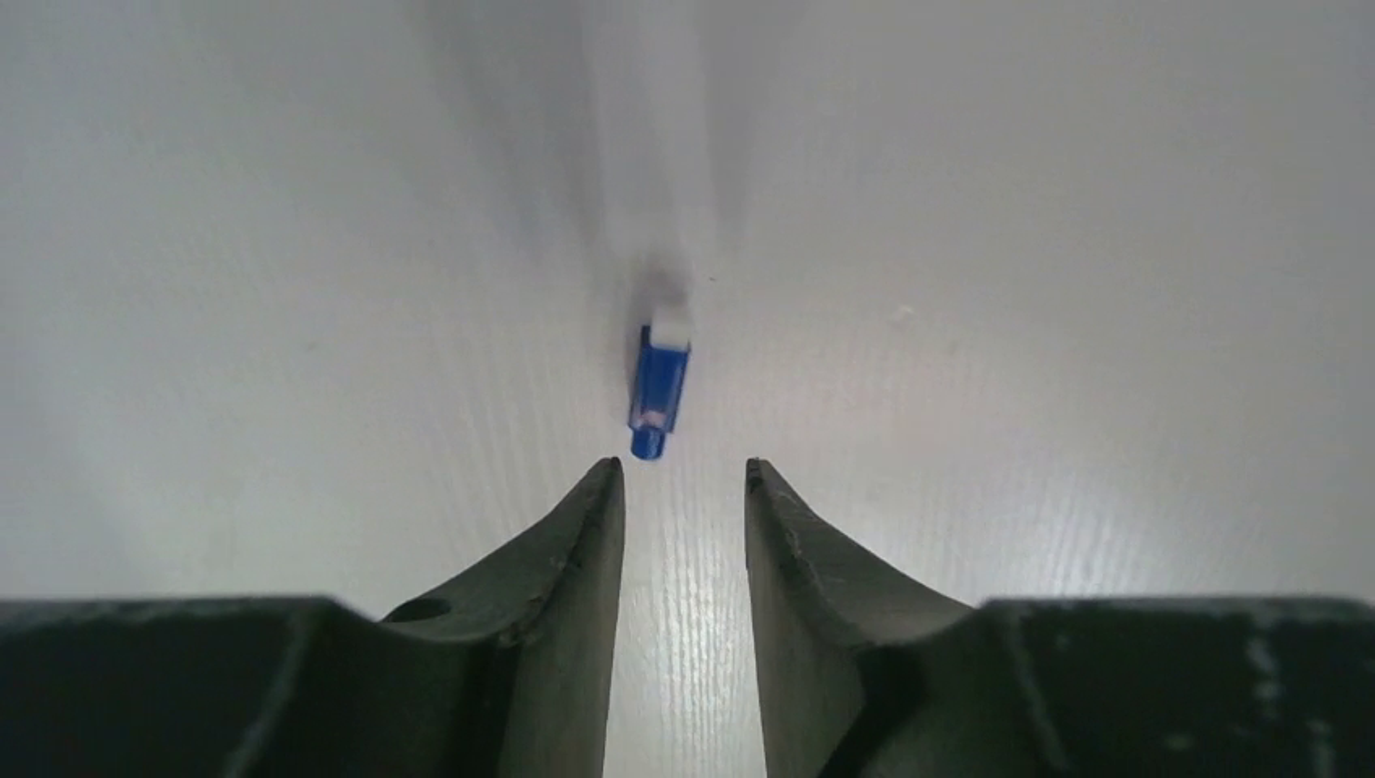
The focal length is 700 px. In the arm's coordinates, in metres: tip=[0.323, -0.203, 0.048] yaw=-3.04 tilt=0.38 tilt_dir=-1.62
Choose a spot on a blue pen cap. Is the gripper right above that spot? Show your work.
Blue pen cap: pixel (659, 394)
Going straight down, the gripper lands at: (678, 412)
Offset right in the image ≈ -0.004 m
Offset up in the image ≈ 0.005 m
Image right, in the arm's axes = (cos(yaw), sin(yaw)) = (cos(-3.04), sin(-3.04)) = (-0.995, -0.101)
Image up, in the arm's axes = (-sin(yaw), cos(yaw)) = (0.101, -0.995)
Move = offset right × image right + offset up × image up = -0.004 × (-0.995, -0.101) + 0.005 × (0.101, -0.995) = (0.004, -0.005) m
New position = tip + move = (0.323, -0.203) + (0.004, -0.005) = (0.327, -0.208) m
Distance to move = √(0.004² + (-0.005)²) = 0.006 m
Lined up (within 0.02 m)? 0.006 < 0.02, so yes
